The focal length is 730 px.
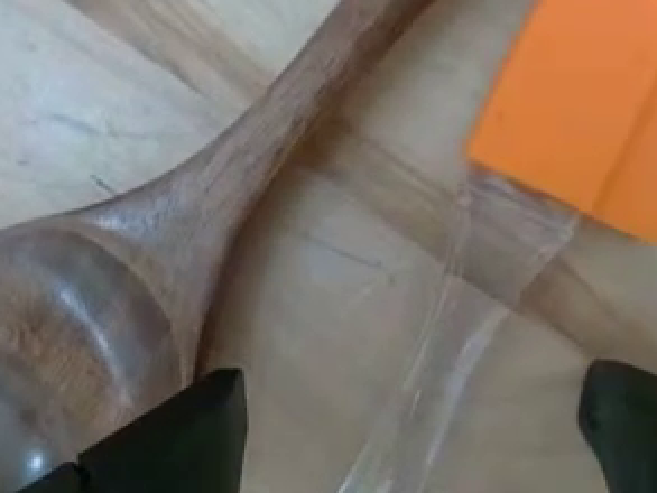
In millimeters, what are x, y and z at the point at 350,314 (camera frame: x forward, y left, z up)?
(102, -3, -10)

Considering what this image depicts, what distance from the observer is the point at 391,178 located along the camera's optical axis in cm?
10.1

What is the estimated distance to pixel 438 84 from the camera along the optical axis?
0.099m

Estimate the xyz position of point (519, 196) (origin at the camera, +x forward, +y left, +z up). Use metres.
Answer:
(0.098, -0.026, 0.007)

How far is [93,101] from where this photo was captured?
0.352 feet

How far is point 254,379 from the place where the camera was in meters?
0.105

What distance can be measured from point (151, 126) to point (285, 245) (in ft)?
0.086

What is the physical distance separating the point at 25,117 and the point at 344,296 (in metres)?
0.054

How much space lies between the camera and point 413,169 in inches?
3.95

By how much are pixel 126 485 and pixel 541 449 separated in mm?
57

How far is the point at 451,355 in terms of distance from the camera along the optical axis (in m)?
0.100

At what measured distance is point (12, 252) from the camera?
0.329 ft

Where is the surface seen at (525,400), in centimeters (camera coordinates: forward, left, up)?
(9.9, -2.7, -2.1)

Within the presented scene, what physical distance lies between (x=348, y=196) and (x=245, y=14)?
0.030 metres

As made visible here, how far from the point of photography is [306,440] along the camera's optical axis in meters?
0.104

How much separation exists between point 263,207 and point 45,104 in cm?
3.6

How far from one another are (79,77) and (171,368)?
4.5cm

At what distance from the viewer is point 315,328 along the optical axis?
103 millimetres

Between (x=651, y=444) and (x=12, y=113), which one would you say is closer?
(x=651, y=444)

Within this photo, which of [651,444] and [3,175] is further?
[3,175]
